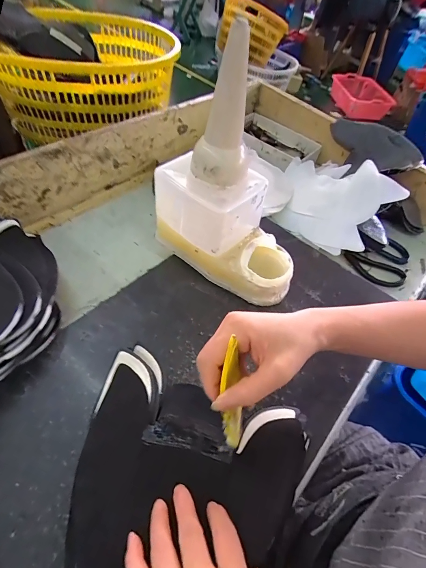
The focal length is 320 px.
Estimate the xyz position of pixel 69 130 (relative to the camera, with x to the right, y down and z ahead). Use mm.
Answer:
(-466, -497, 1029)

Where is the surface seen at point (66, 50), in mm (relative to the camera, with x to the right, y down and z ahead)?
(-482, -768, 1048)

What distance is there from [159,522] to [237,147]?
372 mm

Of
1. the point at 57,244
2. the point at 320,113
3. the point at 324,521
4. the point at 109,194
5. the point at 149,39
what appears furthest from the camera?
the point at 149,39

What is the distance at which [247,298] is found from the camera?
0.429 m

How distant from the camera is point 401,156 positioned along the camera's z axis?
0.591 m

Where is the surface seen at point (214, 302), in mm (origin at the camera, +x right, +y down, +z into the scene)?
(2, 24, 428)

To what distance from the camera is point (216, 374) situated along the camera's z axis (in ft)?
0.826

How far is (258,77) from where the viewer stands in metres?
2.422

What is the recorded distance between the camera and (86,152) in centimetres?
50.4

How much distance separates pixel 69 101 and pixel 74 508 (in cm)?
106.3

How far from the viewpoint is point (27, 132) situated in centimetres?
108.3

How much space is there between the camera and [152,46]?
1.185 metres

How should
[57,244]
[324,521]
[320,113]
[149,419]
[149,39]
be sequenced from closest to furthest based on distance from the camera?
1. [149,419]
2. [324,521]
3. [57,244]
4. [320,113]
5. [149,39]

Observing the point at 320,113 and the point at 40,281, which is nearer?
the point at 40,281

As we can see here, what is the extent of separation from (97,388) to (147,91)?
986 mm

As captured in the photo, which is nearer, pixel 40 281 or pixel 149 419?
pixel 149 419

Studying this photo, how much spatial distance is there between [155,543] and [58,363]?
0.201 meters

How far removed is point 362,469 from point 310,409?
13.5 cm

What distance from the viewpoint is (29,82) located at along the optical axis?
912 mm

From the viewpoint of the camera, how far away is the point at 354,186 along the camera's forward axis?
54.7 centimetres

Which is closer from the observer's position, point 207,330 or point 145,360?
point 145,360

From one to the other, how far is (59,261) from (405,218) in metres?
0.612
